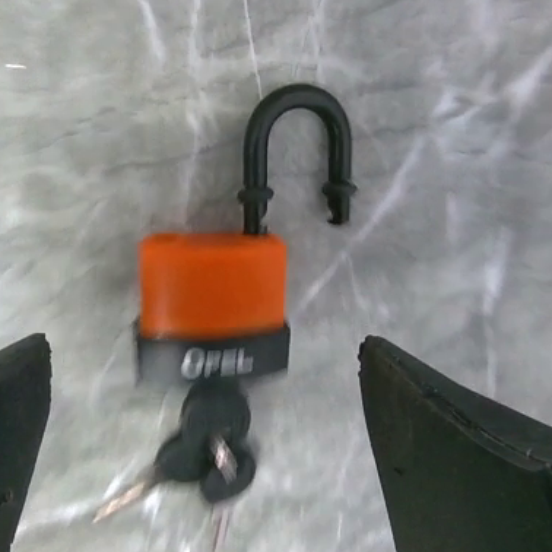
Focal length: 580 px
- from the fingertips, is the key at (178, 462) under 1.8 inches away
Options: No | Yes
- No
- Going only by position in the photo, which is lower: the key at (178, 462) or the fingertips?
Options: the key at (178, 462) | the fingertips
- the key at (178, 462)
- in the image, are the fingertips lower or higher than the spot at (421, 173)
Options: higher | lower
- lower
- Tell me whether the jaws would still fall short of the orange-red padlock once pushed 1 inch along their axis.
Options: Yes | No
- No
